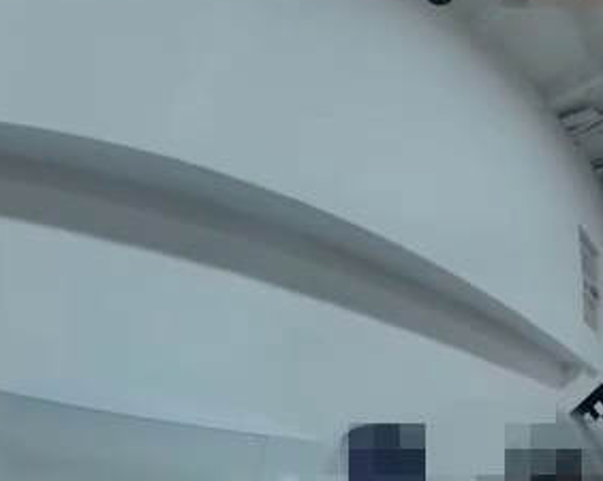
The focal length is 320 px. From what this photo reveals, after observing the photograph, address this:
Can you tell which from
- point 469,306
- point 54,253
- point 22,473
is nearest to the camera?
point 22,473

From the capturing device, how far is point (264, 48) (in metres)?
0.900

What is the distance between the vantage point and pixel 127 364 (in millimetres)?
610

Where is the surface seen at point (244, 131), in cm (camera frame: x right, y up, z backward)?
(-12.1, 25.6, -76.6)

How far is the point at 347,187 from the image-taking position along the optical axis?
86.6cm

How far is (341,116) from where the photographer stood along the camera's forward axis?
944mm

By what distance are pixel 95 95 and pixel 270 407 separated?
85.5 centimetres

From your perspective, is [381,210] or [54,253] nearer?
[54,253]

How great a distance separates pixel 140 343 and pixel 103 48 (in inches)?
28.38

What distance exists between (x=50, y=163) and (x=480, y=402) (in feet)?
5.509

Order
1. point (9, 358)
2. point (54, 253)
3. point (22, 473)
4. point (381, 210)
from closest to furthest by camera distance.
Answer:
point (22, 473) < point (9, 358) < point (54, 253) < point (381, 210)

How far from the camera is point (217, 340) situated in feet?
2.415

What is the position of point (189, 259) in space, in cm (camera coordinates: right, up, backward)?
(-27.1, -3.9, -76.8)

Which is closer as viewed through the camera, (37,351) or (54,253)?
(37,351)

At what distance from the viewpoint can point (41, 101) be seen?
0.558m

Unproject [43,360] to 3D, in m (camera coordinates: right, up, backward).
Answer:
(-0.553, -0.235, -0.517)

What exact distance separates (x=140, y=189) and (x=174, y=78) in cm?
27.9

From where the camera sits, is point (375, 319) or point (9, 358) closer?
point (9, 358)

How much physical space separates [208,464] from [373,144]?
0.907m

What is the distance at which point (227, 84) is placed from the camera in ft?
2.599

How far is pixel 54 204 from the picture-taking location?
0.648 metres

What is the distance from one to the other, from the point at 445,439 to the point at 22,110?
159.4cm

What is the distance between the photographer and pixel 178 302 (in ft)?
2.358
